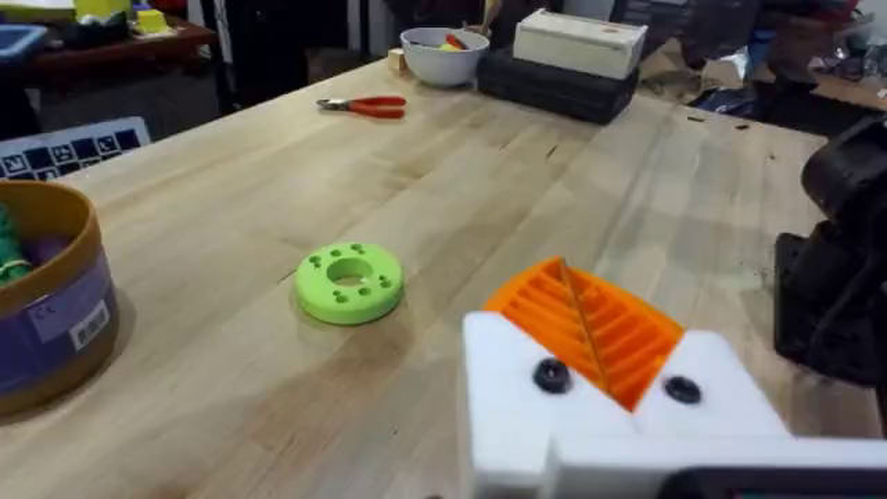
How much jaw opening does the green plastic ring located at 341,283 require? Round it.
It measures about 9 centimeters.
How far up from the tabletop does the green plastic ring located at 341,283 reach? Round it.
It stands 2 centimeters high.
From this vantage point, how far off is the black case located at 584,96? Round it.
Roughly 77 centimeters from the viewpoint.
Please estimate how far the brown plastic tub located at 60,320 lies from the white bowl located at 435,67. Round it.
The distance is about 67 centimeters.
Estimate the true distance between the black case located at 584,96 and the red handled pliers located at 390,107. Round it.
I get 30 centimeters.
